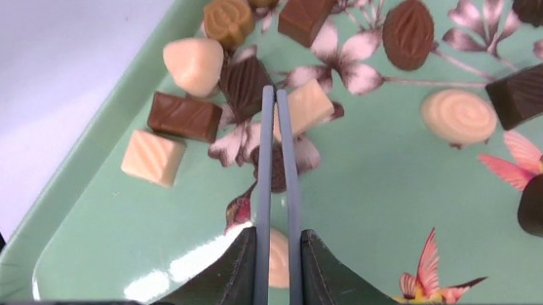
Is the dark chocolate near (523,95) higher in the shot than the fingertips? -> Yes
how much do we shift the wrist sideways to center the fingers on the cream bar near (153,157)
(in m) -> Left by 0.065 metres
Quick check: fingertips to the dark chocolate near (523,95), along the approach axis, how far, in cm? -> 7.6 centimetres
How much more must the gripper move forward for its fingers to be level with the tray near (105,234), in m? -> 0.035 metres
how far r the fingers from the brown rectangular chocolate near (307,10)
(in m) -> 0.120 metres
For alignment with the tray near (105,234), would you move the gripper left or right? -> Left
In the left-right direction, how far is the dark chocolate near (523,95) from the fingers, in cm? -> Right by 12.3 centimetres
